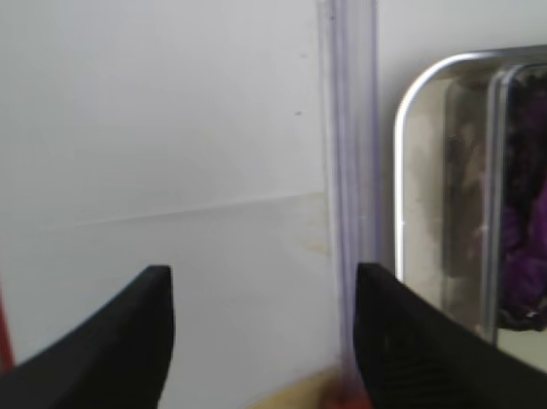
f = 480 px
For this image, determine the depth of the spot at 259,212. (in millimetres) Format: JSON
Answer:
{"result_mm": 220}
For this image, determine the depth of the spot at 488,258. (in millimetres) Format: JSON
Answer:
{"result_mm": 198}
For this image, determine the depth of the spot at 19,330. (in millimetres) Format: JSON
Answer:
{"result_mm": 221}
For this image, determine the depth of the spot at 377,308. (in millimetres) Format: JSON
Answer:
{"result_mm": 102}
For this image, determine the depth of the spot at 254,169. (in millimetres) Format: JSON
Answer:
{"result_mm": 215}
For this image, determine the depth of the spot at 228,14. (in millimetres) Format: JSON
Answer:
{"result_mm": 196}
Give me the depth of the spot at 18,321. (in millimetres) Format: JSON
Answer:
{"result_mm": 219}
